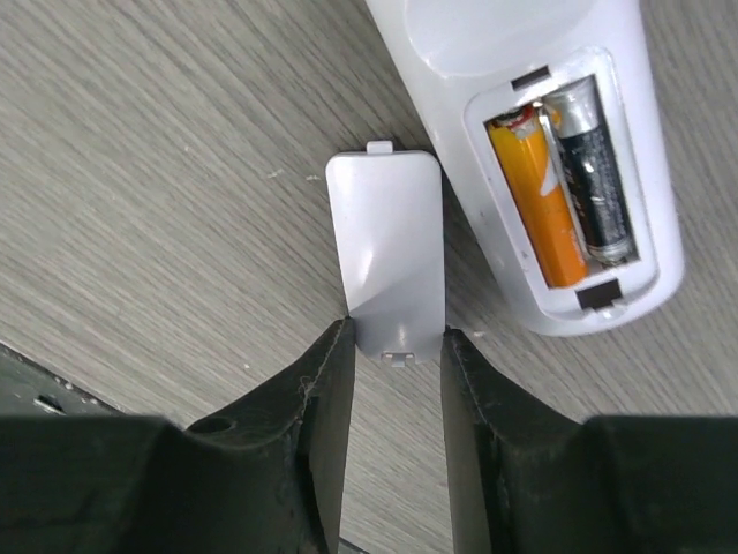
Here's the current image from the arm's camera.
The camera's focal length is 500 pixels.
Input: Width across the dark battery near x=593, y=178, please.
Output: roughly 0.010 meters
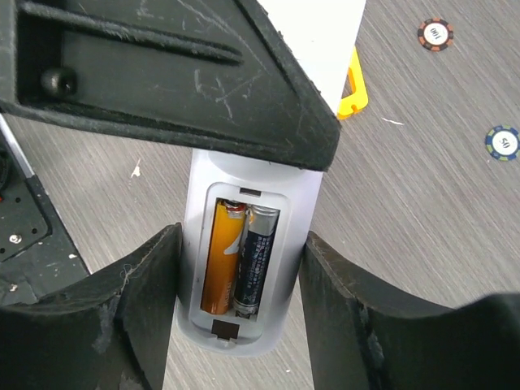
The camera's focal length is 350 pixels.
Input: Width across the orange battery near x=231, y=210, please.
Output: roughly 0.010 meters
